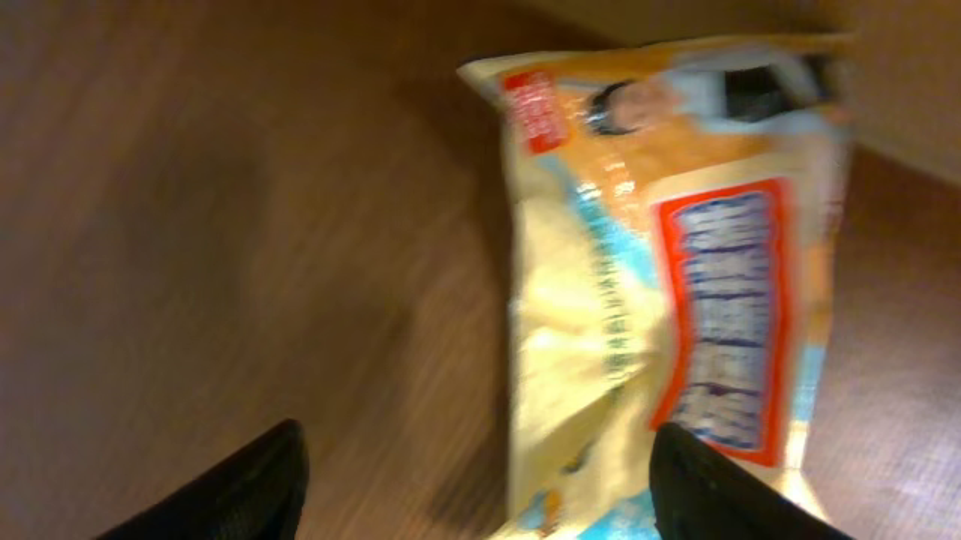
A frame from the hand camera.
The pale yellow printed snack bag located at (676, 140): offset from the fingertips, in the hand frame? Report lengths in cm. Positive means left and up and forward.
[-6.4, +4.4, +8.9]

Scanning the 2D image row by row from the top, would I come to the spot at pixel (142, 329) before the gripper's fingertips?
yes

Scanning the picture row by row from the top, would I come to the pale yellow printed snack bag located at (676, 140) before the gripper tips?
yes

